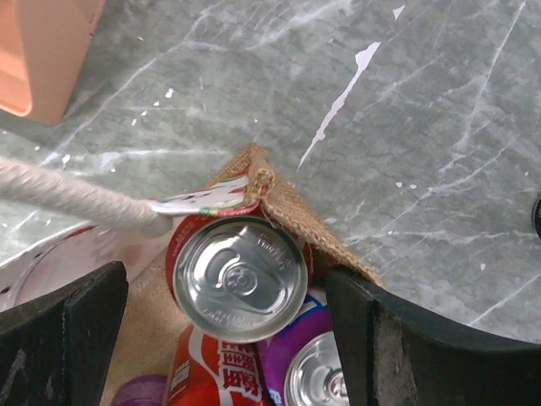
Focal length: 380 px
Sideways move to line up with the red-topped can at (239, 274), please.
In the left-right direction, the red-topped can at (239, 274) is displaced from the claw by 0.1 inches to the right.
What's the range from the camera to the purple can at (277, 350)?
In this image, the depth of the purple can at (277, 350) is roughly 6.6 inches.
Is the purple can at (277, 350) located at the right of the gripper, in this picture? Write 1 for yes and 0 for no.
1
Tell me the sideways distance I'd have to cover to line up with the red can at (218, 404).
With respect to the gripper tips, the lateral displacement of the red can at (218, 404) is 0.3 inches to the left.
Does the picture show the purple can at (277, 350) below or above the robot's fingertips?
In the picture, the purple can at (277, 350) is below the robot's fingertips.
